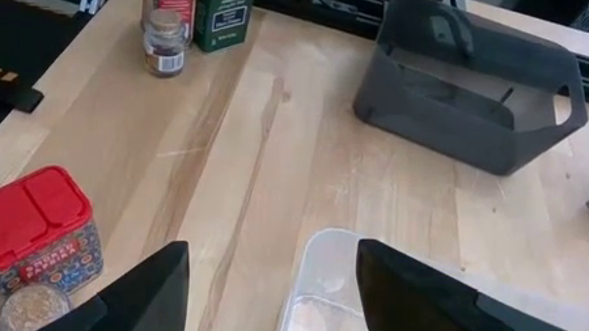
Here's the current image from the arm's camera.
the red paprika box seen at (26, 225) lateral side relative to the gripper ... left
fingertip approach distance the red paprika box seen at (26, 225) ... 5in
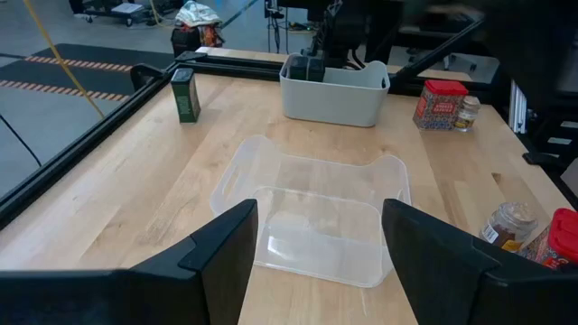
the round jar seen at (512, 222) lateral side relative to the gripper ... right
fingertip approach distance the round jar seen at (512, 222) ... 7in
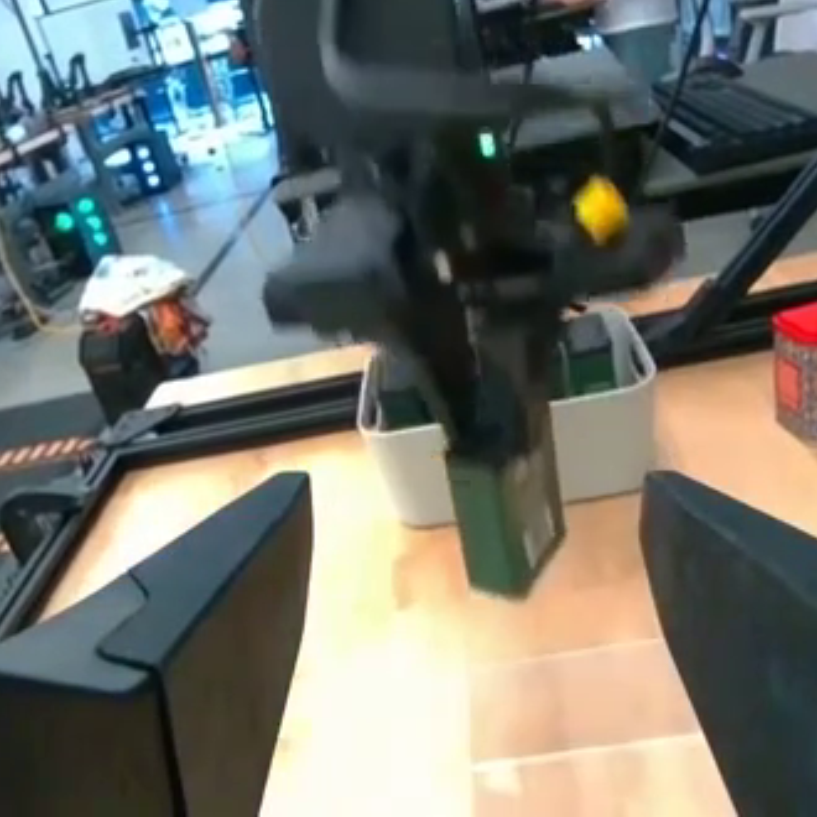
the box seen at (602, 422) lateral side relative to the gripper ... right
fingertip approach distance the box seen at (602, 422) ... 14in
